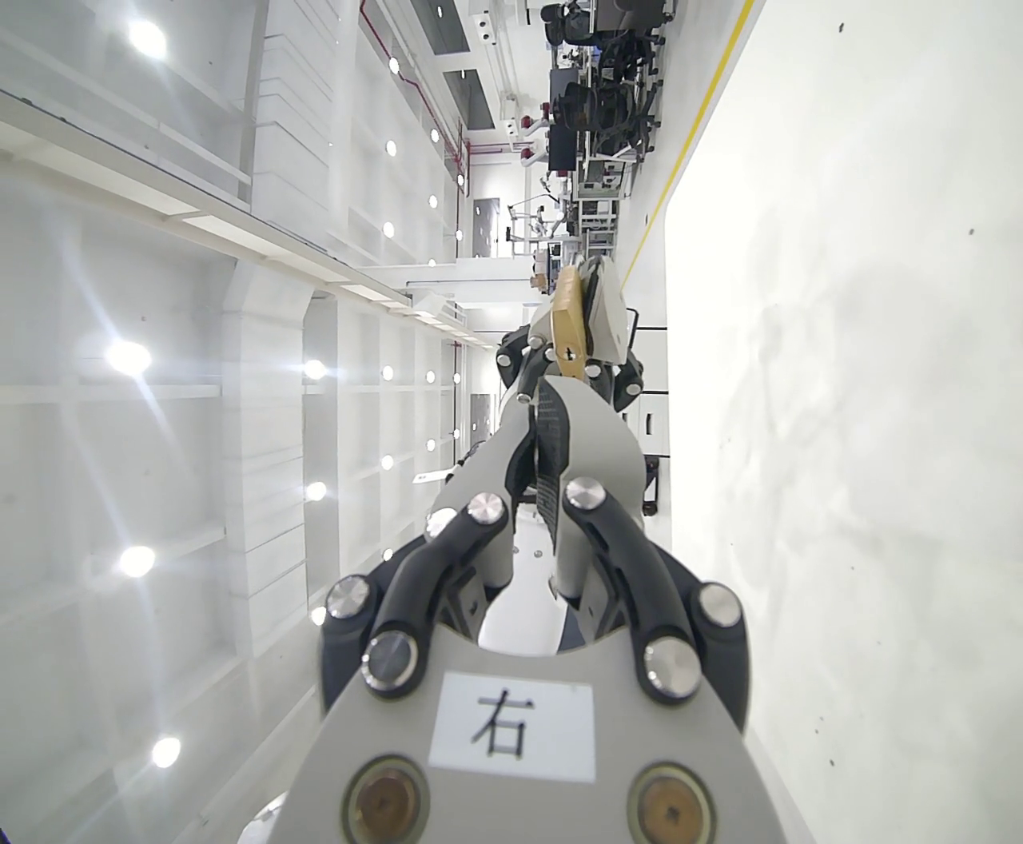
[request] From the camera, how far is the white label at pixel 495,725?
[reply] Approx. 53 mm
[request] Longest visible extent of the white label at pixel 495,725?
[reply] Approx. 22 mm
